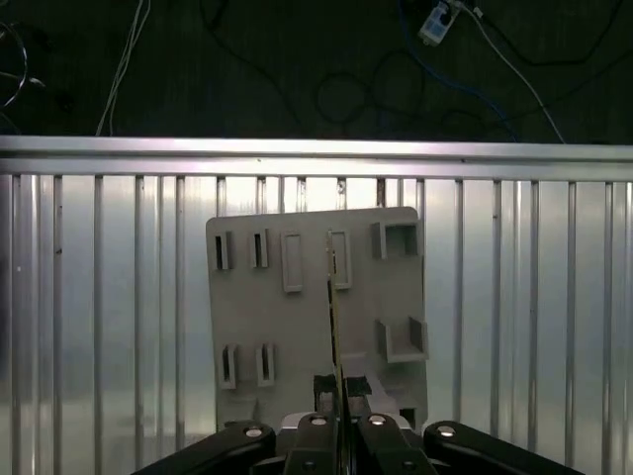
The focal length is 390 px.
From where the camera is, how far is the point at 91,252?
0.380 m

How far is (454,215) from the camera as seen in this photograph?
395 millimetres

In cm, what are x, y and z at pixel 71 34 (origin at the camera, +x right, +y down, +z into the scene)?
(-75.4, -64.1, 119.1)

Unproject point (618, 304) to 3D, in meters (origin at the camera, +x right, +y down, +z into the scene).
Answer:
(0.312, 0.064, 0.399)

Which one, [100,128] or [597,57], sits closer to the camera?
[100,128]

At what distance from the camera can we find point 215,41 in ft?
3.936

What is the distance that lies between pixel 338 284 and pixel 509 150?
221mm

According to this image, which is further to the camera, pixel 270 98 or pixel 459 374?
pixel 270 98

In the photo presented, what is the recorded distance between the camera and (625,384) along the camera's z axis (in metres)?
0.400

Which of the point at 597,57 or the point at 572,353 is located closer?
the point at 572,353

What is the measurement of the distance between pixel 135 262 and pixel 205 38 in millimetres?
1057

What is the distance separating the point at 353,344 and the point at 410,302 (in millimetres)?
70

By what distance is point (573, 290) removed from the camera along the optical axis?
15.68 inches

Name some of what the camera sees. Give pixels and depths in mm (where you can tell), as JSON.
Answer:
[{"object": "grey fixture tray", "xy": [308, 328], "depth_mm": 381}, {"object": "ram", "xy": [335, 308]}]

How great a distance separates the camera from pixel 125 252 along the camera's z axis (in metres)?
0.382

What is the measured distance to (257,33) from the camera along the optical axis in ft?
3.949

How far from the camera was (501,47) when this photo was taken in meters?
1.253

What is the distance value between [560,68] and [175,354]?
4.774ft
